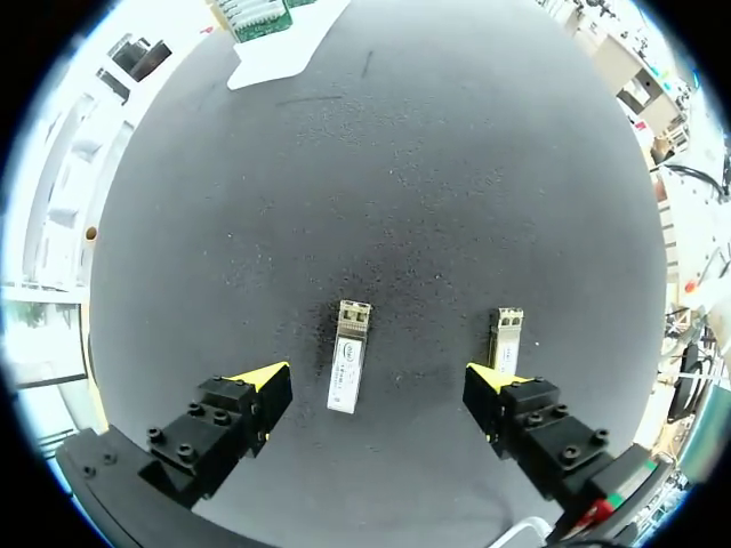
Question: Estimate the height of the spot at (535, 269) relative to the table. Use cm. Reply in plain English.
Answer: Relative to the table, the height of the spot at (535, 269) is 0cm.

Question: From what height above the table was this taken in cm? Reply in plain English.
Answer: The lens's height over the table is 12cm.

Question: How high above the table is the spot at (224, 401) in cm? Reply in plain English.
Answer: Relative to the table, the height of the spot at (224, 401) is 6cm.

